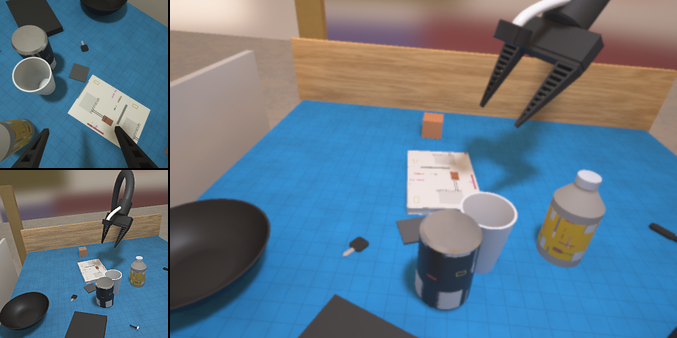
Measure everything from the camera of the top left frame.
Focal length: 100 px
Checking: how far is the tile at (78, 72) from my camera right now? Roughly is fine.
Approx. 12 in.
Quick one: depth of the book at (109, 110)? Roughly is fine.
Approx. 10 in.
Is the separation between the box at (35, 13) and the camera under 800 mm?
Yes.
